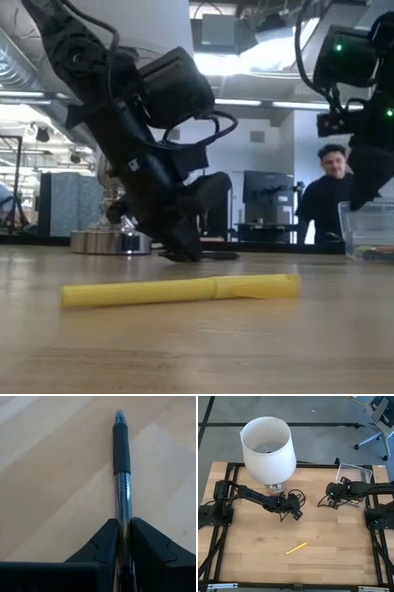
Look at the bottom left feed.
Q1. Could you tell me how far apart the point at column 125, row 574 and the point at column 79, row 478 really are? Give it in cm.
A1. 6.2

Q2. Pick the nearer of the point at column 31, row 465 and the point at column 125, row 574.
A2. point at column 125, row 574

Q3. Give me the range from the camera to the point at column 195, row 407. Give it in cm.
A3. 13.3

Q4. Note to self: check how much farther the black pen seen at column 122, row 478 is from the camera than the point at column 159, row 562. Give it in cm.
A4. 4.5

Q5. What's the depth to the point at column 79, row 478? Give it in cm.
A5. 11.2

